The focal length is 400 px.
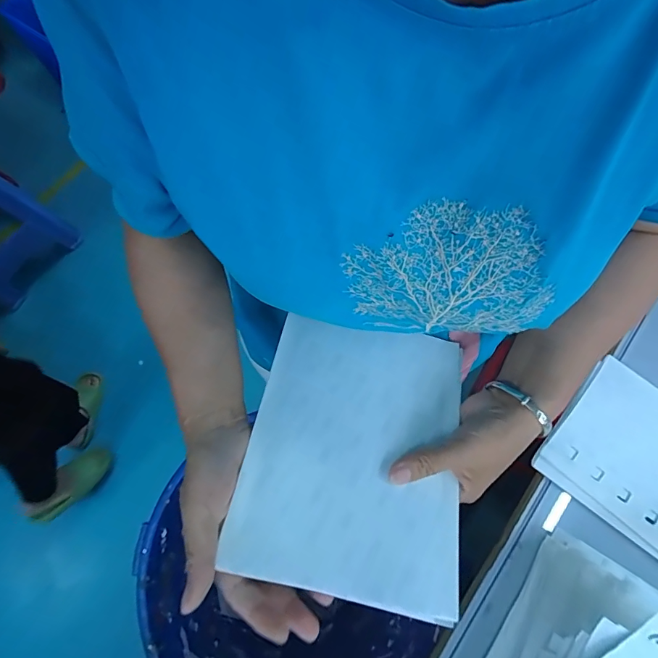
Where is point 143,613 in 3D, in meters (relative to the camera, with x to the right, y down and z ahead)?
(-0.296, 0.453, 0.644)

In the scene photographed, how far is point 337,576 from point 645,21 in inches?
13.15

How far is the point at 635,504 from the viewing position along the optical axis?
0.494 metres

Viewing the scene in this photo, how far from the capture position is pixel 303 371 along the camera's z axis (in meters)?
0.365

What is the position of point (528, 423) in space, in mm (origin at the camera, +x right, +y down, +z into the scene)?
(157, 74, 318)

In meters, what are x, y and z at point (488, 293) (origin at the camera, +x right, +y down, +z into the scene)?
(0.104, -0.023, 0.262)

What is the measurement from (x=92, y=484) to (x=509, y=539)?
116.0 centimetres

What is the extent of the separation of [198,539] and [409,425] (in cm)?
18.4

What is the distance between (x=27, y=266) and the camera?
1.406 meters

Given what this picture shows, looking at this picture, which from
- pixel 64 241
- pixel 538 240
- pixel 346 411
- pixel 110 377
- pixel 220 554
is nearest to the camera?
pixel 538 240

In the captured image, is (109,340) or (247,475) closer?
(247,475)

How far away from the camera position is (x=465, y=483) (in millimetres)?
323

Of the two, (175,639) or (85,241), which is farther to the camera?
(85,241)

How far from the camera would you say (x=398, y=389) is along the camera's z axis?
36.2cm

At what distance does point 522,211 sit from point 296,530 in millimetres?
253

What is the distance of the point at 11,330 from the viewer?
130.9 cm

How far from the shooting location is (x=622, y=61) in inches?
6.62

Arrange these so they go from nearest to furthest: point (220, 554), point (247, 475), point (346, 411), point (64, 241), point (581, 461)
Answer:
point (220, 554)
point (247, 475)
point (346, 411)
point (581, 461)
point (64, 241)

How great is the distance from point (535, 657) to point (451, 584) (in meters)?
0.204

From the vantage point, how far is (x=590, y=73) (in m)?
0.172

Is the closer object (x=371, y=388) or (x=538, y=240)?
(x=538, y=240)

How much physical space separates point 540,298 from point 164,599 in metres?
0.767

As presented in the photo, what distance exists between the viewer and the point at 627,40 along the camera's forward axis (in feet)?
0.536
